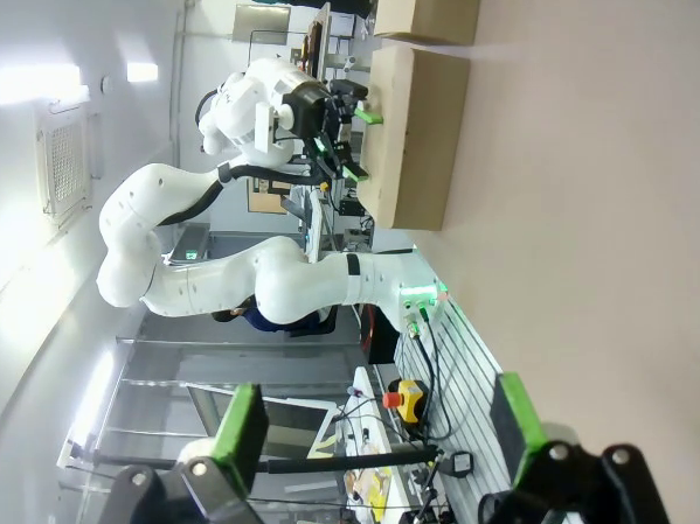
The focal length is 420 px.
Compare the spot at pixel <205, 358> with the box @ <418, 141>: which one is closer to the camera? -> the box @ <418, 141>
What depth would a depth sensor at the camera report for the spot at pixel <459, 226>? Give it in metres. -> 0.523 metres
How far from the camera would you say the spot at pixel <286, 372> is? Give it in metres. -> 3.963 metres
